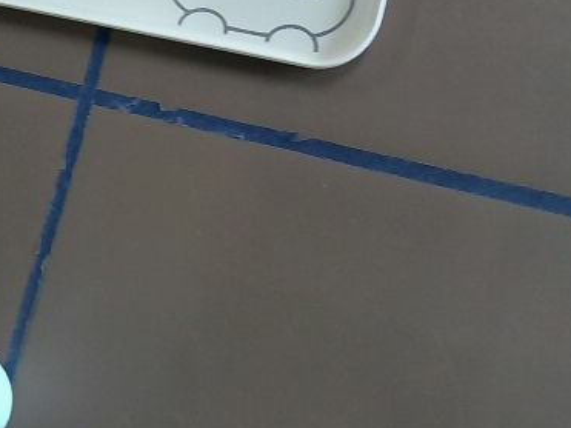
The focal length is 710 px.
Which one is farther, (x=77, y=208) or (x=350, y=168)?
(x=77, y=208)

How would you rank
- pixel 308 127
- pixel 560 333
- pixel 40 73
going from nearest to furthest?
pixel 560 333 < pixel 308 127 < pixel 40 73

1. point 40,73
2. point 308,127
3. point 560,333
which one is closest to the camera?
point 560,333

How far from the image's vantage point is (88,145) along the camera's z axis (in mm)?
421

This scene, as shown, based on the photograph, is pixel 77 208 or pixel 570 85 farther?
pixel 77 208

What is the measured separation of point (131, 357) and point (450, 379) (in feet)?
0.573

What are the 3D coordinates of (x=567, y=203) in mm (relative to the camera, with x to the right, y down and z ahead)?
(144, -6, 373)

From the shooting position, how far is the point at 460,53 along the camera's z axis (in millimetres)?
386

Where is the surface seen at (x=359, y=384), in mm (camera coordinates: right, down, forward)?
(39, 89, 385)

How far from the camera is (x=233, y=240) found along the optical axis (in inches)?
15.83

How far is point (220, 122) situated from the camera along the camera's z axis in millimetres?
408

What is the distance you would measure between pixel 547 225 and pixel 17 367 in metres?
0.307

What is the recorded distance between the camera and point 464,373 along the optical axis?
37.6 cm

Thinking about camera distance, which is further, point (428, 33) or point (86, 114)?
point (86, 114)

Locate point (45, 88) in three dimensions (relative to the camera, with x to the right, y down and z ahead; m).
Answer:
(-0.148, -0.077, 0.429)

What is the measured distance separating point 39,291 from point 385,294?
0.664 feet

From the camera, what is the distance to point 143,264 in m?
0.411

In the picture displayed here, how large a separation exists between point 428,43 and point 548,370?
18.0 cm

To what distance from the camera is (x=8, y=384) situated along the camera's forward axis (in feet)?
1.371

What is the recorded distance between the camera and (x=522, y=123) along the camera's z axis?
0.379m

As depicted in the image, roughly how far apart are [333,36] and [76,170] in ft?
0.563

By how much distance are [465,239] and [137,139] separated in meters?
0.194

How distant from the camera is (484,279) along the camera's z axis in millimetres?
378
